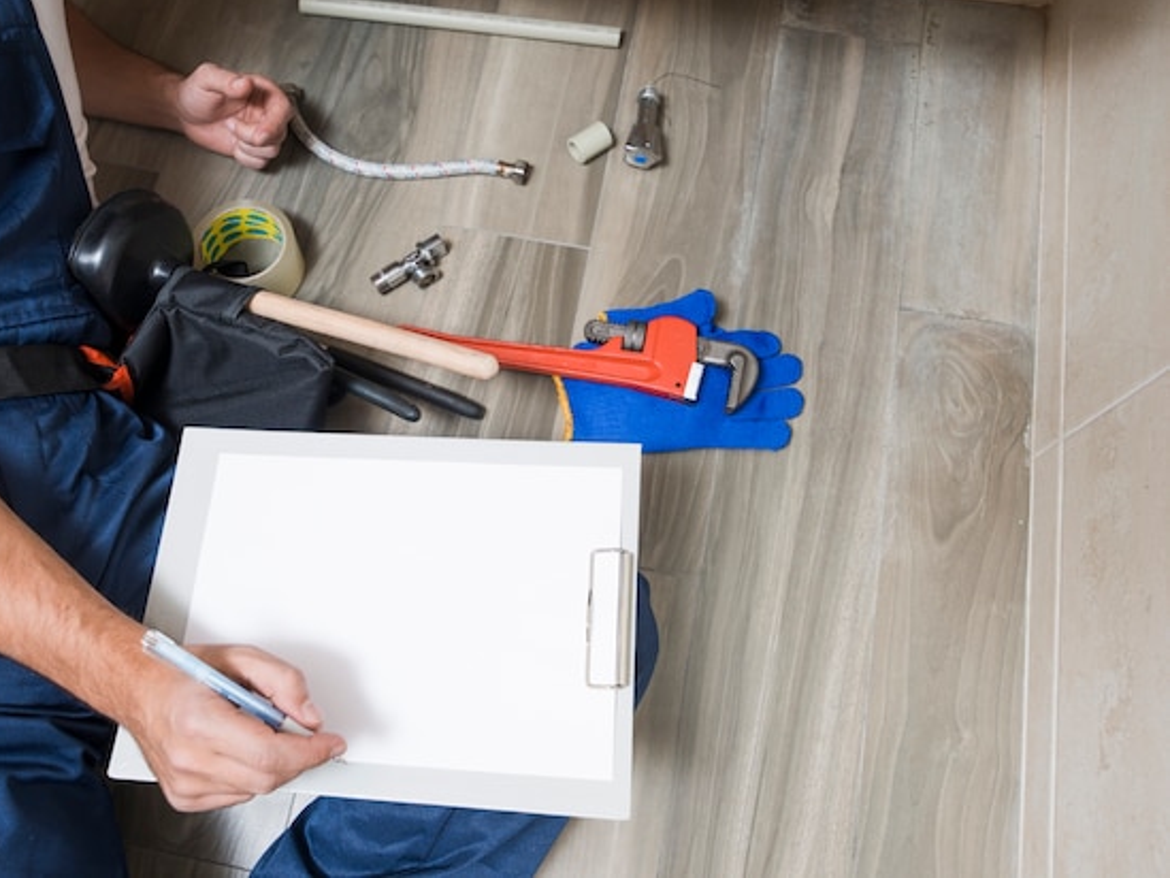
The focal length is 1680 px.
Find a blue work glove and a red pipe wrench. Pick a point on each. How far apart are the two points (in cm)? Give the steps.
Blue work glove: pixel (710, 397), depth ≈ 155.0 cm
Red pipe wrench: pixel (631, 359), depth ≈ 153.9 cm
Difference across the image ≈ 8.1 cm
Depth difference = 155.0 - 153.9 = 1.1 cm
Straight-line distance = sqrt(difference across the image^2 + depth difference^2) = sqrt(8.1^2 + 1.1^2) = 8.2 cm
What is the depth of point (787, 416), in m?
1.55
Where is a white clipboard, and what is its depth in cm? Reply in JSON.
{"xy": [420, 604], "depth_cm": 123.2}
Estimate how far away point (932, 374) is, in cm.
157.9
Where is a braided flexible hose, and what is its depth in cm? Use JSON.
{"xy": [401, 169], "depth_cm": 165.7}
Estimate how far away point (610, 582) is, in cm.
120.5
